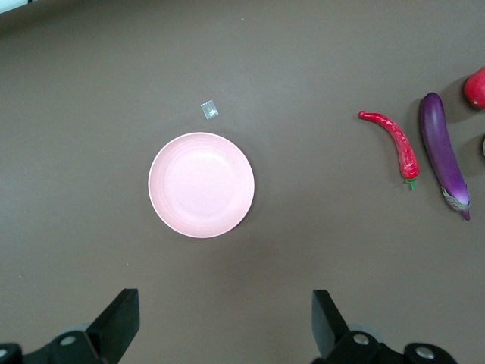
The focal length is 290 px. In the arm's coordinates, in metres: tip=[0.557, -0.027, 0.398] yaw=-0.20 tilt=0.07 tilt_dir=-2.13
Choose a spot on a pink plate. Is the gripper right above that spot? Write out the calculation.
Pink plate: pixel (201, 185)
Where the gripper would land: (244, 186)
Gap right in the picture ≈ -0.081 m
Gap up in the picture ≈ 0.002 m
Picture right, in the arm's axes = (cos(yaw), sin(yaw)) = (cos(-0.20), sin(-0.20)) = (0.980, -0.199)
Picture up, in the arm's axes = (-sin(yaw), cos(yaw)) = (0.199, 0.980)
Move = gap right * picture right + gap up * picture up = -0.081 * (0.980, -0.199) + 0.002 * (0.199, 0.980) = (-0.079, 0.018) m
New position = tip + move = (0.557, -0.027) + (-0.079, 0.018) = (0.478, -0.009) m
Length of the move = sqrt((-0.079)^2 + 0.018^2) = 0.081 m
Lined up (within 0.02 m)? 0.081 >= 0.02, so no
